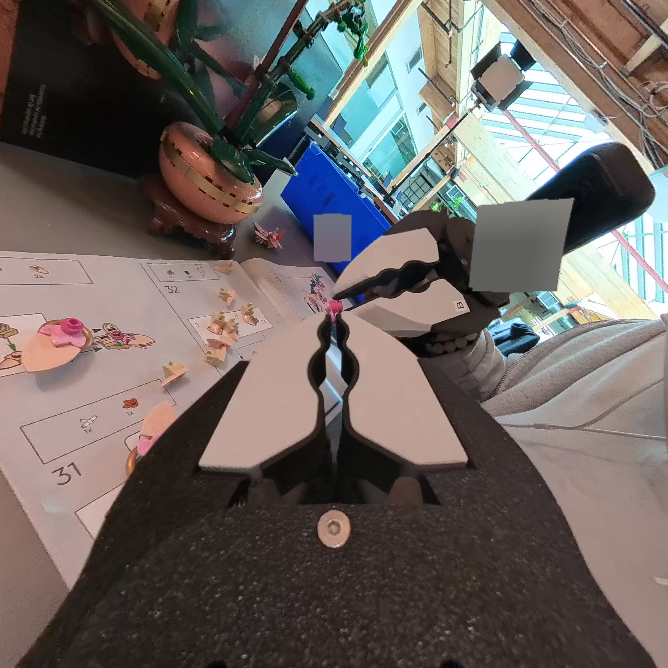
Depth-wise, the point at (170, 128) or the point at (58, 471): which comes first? point at (58, 471)
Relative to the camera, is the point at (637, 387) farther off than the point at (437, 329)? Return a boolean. true
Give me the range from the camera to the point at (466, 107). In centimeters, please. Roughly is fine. 483
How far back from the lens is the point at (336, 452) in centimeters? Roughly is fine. 22
